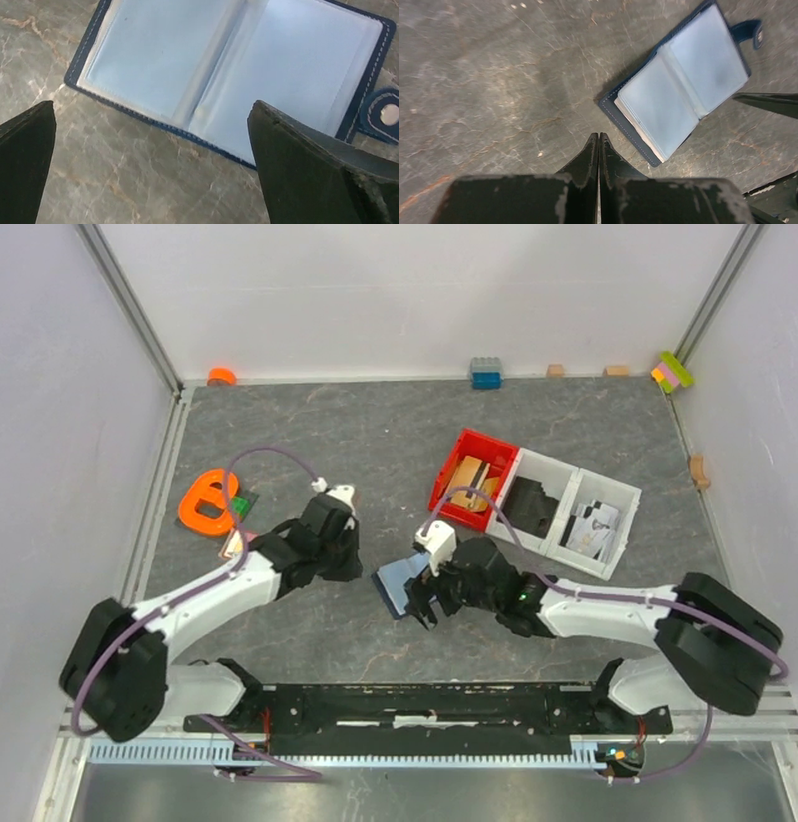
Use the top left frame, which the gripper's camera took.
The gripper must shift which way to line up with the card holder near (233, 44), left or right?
Right
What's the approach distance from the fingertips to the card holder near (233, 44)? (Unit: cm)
4.7 cm
